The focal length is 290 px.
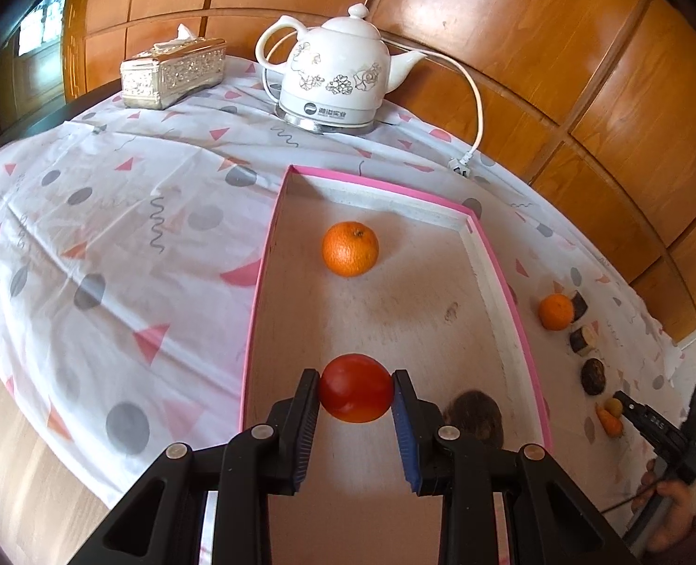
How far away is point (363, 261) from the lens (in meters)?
0.183

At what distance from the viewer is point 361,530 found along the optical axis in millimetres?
106

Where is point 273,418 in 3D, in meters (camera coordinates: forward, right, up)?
(0.080, -0.024, -0.042)

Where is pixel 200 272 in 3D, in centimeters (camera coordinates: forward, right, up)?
(17.5, -9.8, 0.8)

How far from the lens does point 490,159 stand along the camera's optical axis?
0.407 meters

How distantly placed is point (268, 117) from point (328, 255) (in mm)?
277

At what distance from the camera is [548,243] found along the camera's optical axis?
33.4 cm

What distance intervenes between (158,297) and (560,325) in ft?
1.135

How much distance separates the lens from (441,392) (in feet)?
0.551

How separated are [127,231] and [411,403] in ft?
0.758

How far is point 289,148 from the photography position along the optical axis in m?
0.279

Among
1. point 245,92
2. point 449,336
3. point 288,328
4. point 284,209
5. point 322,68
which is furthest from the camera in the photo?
point 245,92

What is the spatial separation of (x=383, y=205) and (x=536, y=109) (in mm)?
354

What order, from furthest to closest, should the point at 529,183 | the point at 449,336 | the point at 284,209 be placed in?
the point at 529,183, the point at 284,209, the point at 449,336

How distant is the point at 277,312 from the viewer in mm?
169

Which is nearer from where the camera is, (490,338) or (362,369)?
(362,369)

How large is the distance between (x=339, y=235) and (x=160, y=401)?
0.145 metres

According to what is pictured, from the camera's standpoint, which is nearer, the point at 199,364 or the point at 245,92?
the point at 199,364

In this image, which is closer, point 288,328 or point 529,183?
point 288,328

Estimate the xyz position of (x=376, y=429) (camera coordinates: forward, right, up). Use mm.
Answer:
(143, 16, -81)

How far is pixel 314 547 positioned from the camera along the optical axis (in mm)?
95

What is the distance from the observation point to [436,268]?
0.235 m

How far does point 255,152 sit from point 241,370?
22.5 centimetres
